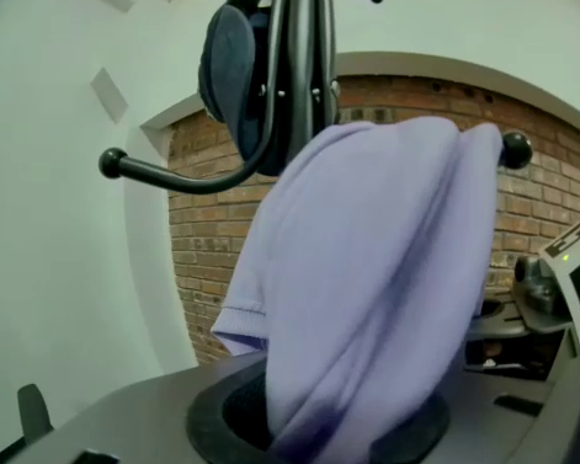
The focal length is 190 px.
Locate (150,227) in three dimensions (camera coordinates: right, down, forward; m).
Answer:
(-0.589, -0.036, 0.706)

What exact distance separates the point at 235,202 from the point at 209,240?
186 millimetres

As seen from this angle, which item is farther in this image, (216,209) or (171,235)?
(171,235)

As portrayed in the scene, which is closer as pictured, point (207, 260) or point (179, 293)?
point (207, 260)

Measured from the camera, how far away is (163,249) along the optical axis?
0.753m

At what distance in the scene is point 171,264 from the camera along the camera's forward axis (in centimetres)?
78.7

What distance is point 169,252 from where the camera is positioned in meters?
0.779

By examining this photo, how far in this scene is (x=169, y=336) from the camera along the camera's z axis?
722mm

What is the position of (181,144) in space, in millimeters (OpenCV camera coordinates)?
(-465, -383, 730)

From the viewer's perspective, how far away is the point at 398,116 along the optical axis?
0.448 meters

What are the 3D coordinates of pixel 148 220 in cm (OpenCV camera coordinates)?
(-59.3, -6.1, 69.6)

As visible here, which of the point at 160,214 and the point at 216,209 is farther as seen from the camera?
the point at 160,214

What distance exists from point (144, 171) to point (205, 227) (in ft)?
2.078

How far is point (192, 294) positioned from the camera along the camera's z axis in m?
0.759

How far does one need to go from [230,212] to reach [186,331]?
0.672 metres

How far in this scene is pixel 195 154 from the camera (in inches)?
27.70

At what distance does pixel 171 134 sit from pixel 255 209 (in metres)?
0.582

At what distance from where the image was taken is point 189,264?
747mm

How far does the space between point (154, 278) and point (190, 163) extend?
0.507 m

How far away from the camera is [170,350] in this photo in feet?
2.338

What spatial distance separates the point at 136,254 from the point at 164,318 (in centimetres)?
31.6
